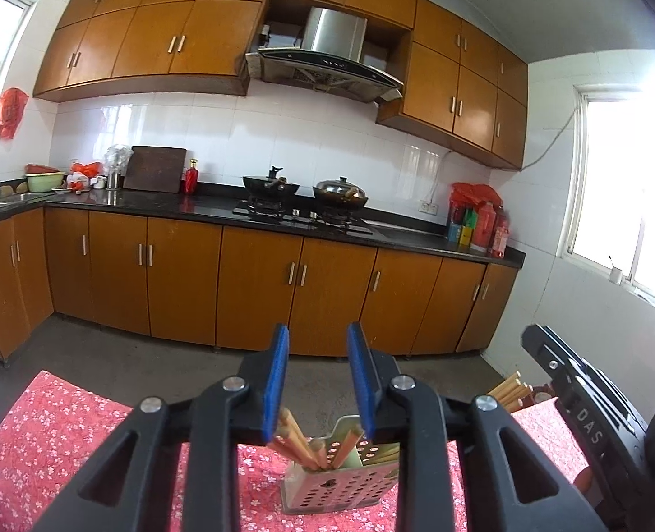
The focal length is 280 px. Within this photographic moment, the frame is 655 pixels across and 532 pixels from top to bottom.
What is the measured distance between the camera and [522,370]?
1456 mm

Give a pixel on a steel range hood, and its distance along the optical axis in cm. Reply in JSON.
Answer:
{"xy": [333, 55], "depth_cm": 107.8}

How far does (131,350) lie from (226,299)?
634 millimetres

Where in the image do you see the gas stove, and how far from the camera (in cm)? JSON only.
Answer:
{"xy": [302, 217], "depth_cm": 138.3}

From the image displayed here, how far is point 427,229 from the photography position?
1.99 metres

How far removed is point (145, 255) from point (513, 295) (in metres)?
2.29

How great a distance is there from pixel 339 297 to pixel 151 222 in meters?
0.99

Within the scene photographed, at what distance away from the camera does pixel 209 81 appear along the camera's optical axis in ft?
3.82

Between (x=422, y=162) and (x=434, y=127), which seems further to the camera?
(x=422, y=162)

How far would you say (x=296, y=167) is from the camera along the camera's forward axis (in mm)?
1674

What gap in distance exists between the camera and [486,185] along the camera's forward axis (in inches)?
74.14

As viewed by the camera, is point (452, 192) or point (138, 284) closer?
point (138, 284)

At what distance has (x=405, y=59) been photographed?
4.160ft

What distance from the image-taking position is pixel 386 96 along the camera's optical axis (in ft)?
4.64

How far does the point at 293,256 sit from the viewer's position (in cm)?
127.7

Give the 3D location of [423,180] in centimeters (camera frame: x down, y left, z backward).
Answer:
(-62.5, -70.4, -187.7)

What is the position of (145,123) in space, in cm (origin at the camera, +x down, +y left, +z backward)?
(-94.2, 119.0, -135.4)

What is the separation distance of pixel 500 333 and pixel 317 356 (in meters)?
1.35

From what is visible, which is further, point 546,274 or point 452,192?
point 452,192

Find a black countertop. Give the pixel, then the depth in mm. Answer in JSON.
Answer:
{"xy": [211, 208], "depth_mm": 1249}
